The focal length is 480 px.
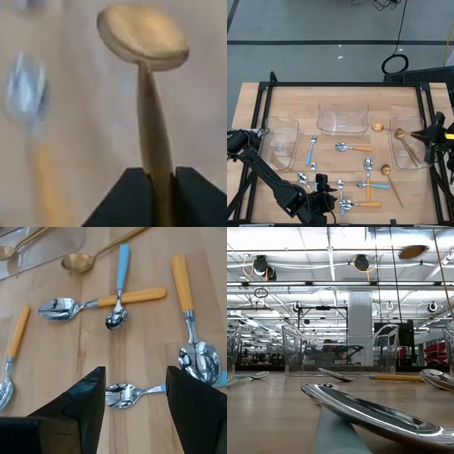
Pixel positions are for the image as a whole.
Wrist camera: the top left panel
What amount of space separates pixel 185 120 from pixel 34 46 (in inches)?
7.48

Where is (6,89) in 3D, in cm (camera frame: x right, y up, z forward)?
(-11.3, 2.5, 49.9)

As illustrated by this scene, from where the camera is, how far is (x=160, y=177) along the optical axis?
0.341ft

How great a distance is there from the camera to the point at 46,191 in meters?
0.438

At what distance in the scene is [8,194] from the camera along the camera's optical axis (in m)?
0.436

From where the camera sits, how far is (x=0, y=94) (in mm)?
496

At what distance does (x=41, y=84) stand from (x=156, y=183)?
411mm

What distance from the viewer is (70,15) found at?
0.578 meters

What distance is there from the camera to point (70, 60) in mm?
538

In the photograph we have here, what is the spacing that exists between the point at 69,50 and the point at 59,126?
0.105m

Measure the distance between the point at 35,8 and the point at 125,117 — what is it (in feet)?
0.605

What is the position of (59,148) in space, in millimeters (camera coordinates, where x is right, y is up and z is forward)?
(-54, -34, 472)

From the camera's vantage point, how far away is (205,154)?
1.633 ft

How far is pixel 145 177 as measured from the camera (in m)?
0.099
